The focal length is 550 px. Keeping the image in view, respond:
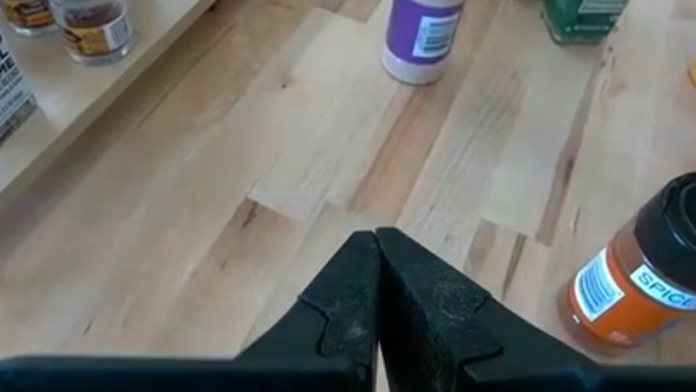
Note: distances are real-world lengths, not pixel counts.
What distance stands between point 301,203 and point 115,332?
0.405 ft

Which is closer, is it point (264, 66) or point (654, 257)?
point (654, 257)

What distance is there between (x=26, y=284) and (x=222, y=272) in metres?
0.104

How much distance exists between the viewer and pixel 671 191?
0.227 m

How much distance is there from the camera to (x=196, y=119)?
357 mm

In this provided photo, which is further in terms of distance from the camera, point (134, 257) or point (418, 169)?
point (418, 169)

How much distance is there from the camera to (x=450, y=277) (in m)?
0.083

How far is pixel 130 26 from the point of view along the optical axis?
0.320 m

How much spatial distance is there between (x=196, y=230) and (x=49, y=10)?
0.161 m

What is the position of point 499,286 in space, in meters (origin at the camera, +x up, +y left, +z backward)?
(-0.050, -0.084, -0.315)

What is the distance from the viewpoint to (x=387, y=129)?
36.8 cm

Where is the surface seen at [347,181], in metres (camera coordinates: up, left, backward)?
(0.009, 0.001, -0.343)

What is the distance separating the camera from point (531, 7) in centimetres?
45.6

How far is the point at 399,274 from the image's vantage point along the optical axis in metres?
0.084

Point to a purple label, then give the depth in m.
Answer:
(423, 29), 0.351 m

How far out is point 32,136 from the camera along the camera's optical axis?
283 millimetres

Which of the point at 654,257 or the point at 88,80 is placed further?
the point at 88,80

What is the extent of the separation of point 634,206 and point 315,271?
0.678 ft
